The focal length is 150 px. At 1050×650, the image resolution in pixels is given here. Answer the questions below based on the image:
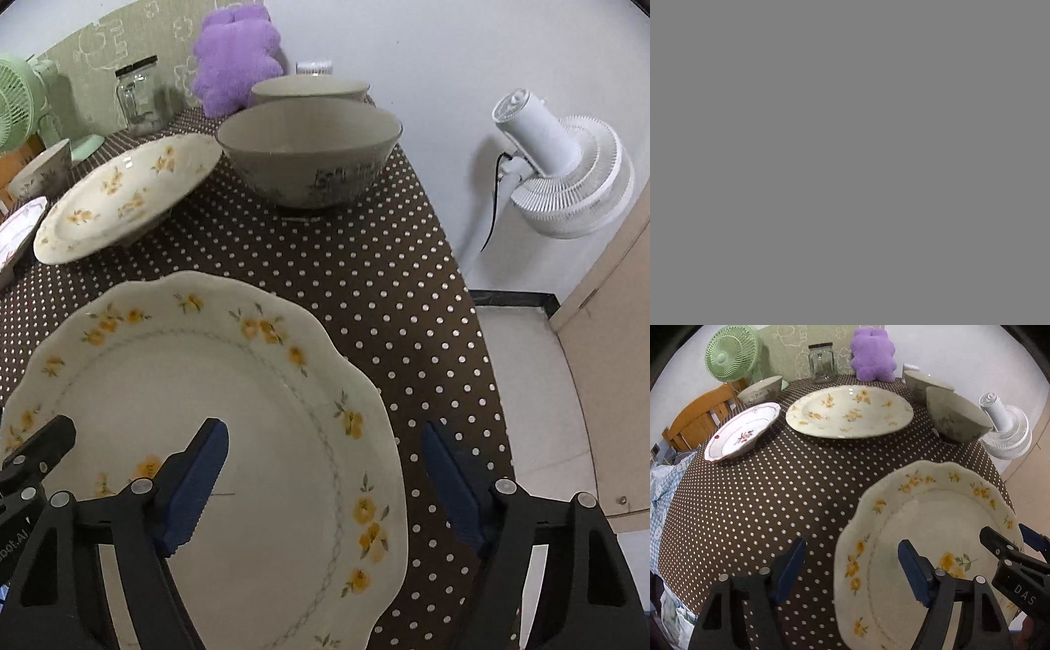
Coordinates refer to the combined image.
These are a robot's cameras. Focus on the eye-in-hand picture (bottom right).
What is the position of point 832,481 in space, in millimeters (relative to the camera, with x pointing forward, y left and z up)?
(172, 21, 20)

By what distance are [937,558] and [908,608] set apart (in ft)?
0.176

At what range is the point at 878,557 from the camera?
4.70 inches

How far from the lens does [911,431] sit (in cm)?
22.2

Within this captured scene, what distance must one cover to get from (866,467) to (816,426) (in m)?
0.080

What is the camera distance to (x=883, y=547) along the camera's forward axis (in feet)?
0.404

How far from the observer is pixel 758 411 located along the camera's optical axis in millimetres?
246

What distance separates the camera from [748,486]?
17.2 centimetres

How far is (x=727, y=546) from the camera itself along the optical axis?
131mm

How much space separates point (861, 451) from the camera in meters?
0.195

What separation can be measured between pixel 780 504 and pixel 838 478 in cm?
7.2

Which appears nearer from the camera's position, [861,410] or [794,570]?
[794,570]

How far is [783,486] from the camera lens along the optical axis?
171 millimetres

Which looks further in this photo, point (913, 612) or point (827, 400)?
point (827, 400)

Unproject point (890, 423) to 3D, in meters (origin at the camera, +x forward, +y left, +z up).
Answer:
(0.177, -0.050, 0.098)

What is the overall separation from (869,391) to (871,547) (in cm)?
28.8

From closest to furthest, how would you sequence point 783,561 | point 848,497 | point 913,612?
point 783,561
point 913,612
point 848,497
